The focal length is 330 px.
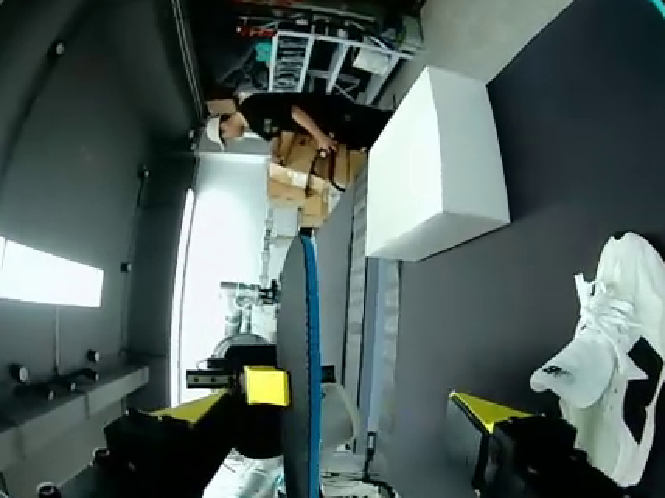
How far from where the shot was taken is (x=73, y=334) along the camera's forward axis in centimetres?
273.4

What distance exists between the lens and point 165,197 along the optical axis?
4.554 m

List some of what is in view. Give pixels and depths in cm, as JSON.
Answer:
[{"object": "insole", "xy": [311, 363], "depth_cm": 14.1}]

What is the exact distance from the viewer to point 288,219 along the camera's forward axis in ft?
13.787

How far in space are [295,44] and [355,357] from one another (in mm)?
3099

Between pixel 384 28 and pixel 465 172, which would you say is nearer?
pixel 465 172

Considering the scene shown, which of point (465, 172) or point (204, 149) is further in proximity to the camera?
point (204, 149)

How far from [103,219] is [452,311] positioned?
420.7cm

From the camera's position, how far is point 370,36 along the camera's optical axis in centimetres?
280.0

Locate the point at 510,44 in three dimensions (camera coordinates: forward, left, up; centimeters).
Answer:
(143.8, -102.4, 124.4)

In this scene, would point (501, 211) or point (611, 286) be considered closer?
point (611, 286)

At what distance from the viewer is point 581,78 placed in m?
0.321

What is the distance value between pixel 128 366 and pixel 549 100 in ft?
16.309

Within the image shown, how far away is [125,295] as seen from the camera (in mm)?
4071

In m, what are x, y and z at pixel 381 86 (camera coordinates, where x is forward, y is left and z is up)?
(3.561, -0.570, 1.978)

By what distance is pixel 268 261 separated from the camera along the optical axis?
158.58 inches

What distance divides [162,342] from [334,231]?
3.572 meters

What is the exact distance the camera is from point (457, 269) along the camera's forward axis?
0.647m
